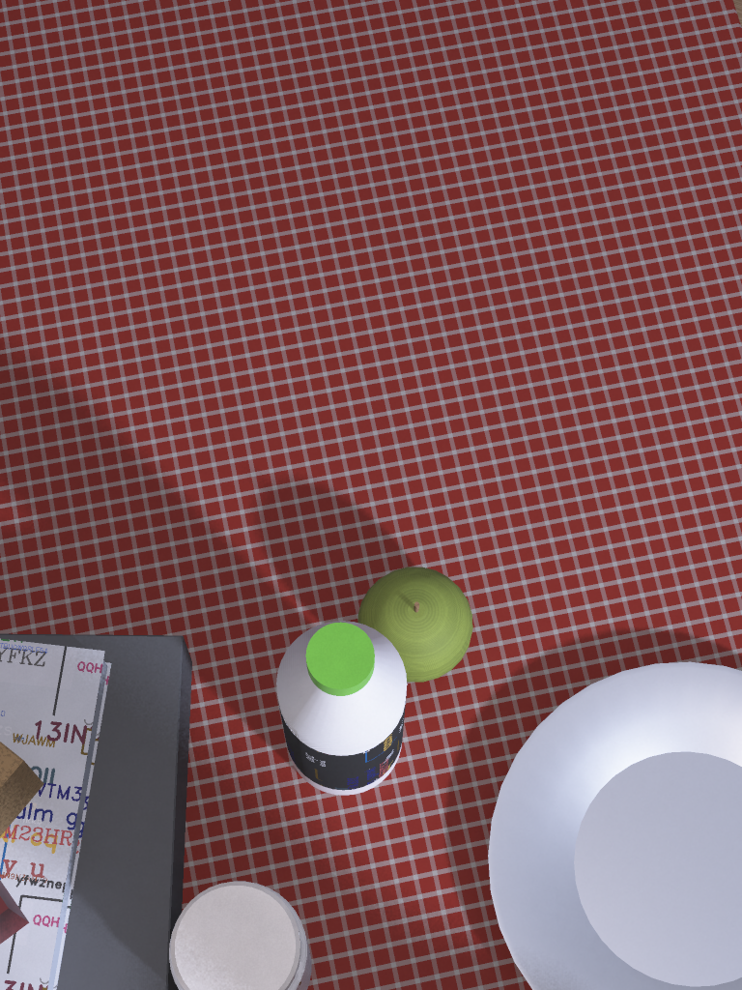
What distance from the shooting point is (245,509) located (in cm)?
102.1

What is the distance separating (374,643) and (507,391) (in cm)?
23.9

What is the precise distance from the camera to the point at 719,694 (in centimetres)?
97.4

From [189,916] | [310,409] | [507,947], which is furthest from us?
[310,409]

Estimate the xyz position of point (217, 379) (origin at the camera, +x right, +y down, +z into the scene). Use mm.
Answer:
(-85, -64, 1046)

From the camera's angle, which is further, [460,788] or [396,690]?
[460,788]

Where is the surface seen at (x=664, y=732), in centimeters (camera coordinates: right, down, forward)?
(15.2, 12.3, 97.3)

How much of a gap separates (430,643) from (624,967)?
188 mm

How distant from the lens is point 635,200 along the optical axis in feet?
3.56

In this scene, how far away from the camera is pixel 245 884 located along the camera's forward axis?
2.807 feet

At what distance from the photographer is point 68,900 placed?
0.90 m

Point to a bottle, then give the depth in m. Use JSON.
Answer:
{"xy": [342, 706], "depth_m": 0.837}

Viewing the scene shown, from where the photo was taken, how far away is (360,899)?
95.2 centimetres

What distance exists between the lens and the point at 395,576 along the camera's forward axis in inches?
37.80

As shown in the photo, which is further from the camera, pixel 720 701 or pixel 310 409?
pixel 310 409

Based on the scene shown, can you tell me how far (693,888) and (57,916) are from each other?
1.045 feet

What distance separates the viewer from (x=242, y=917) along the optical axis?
2.787ft

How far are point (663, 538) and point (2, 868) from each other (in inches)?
15.30
